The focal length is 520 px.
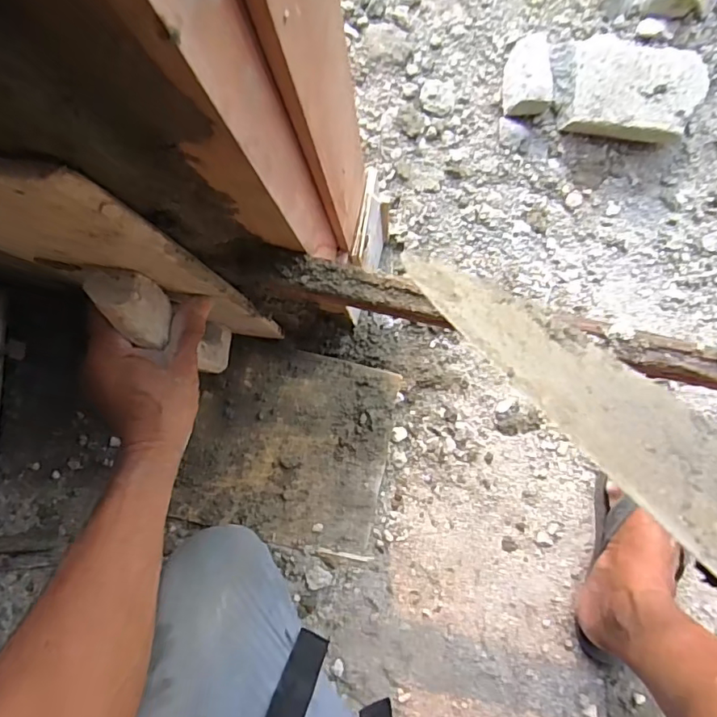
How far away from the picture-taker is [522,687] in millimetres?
631

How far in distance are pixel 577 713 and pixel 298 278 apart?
63.5 centimetres

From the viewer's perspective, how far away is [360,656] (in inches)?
25.52

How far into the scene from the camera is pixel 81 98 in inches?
6.34

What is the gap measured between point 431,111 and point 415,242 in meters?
0.169

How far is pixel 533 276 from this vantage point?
2.194ft

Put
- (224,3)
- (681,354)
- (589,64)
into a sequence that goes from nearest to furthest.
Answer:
(224,3)
(681,354)
(589,64)

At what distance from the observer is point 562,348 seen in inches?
6.53

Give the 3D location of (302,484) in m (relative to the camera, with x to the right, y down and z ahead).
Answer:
(-0.071, 0.160, 0.656)

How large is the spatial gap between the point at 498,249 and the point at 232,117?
1.757 ft

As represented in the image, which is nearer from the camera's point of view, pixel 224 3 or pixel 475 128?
pixel 224 3

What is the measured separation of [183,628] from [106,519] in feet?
0.665

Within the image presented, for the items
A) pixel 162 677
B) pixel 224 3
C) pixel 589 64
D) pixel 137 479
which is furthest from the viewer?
pixel 589 64

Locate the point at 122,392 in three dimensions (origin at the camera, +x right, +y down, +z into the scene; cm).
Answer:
(-17.9, 2.6, 39.3)

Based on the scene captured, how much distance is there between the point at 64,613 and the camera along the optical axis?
0.311 meters

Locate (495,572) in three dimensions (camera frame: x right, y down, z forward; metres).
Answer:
(0.172, 0.268, 0.649)

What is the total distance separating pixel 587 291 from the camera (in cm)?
66.9

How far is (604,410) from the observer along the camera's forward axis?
0.146m

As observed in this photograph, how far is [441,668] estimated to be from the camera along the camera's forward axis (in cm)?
64.0

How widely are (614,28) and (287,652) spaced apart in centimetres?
83.0

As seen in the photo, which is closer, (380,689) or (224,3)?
(224,3)

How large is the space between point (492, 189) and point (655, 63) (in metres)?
0.228
